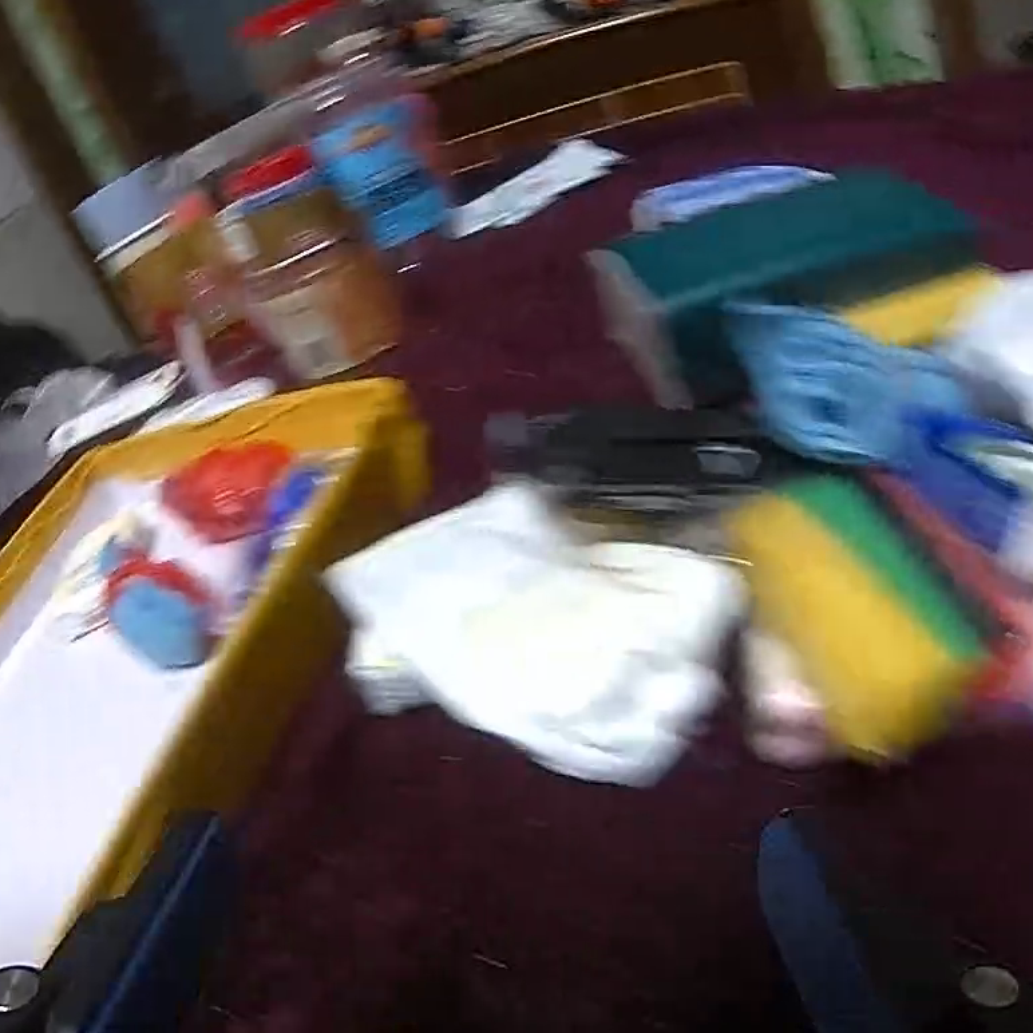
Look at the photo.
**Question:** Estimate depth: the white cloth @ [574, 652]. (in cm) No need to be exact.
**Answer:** The white cloth @ [574, 652] sits about 20 cm away.

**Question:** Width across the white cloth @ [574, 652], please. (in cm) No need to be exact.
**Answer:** 6 cm or so.

